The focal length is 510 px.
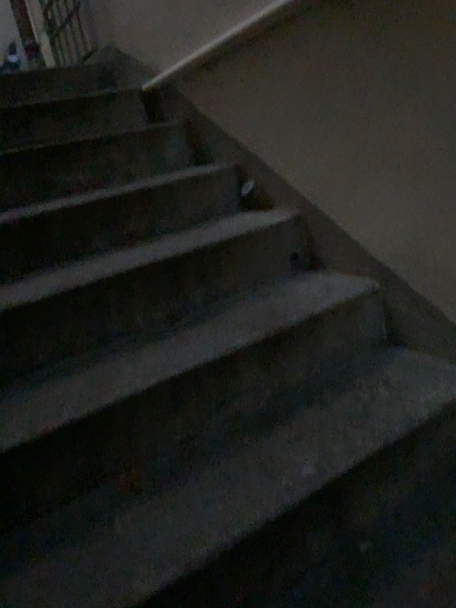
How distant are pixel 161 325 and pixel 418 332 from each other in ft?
2.26

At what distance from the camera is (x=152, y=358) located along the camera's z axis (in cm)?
118

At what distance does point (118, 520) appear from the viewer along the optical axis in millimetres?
957

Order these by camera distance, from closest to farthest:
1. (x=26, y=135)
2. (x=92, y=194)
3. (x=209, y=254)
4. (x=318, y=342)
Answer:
(x=318, y=342) < (x=209, y=254) < (x=92, y=194) < (x=26, y=135)

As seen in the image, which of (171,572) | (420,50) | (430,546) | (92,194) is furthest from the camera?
(92,194)

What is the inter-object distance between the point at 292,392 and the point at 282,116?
850 mm

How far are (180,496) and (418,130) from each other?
0.95 m

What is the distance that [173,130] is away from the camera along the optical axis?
2.07 meters

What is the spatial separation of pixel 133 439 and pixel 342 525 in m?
0.47

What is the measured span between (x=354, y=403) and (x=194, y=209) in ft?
3.03

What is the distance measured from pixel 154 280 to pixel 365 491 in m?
0.76

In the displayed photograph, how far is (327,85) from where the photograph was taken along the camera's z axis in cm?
136

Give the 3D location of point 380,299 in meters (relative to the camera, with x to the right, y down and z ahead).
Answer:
(0.43, 0.01, 1.43)

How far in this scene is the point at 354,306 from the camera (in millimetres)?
1396

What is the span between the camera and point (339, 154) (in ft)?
4.63

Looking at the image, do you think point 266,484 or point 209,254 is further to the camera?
point 209,254

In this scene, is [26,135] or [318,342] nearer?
[318,342]

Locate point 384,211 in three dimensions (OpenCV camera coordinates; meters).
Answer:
(0.41, -0.22, 1.33)

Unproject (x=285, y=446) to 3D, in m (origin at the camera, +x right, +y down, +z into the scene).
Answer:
(0.13, 0.32, 1.10)

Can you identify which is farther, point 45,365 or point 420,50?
point 45,365

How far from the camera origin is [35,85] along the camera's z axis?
2268mm

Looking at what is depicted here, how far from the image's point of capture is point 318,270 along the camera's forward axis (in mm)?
1623

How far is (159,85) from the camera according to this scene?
7.38ft
